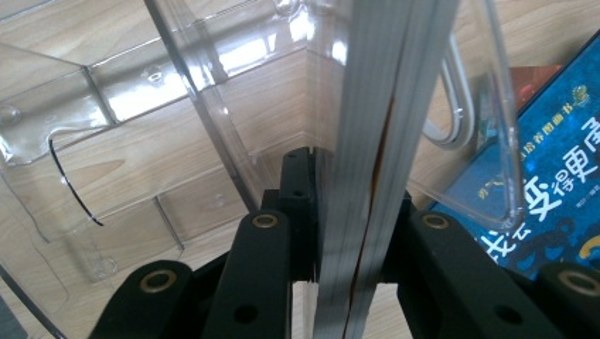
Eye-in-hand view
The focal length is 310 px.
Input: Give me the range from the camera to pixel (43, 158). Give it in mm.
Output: Close to 211 mm.
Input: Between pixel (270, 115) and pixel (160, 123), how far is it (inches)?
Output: 3 in or so.
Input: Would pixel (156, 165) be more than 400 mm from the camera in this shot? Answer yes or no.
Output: No.
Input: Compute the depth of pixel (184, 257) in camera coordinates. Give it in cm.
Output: Around 24 cm.
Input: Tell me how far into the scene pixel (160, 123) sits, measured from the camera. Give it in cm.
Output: Roughly 22 cm.
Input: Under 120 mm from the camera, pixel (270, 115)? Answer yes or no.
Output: No.
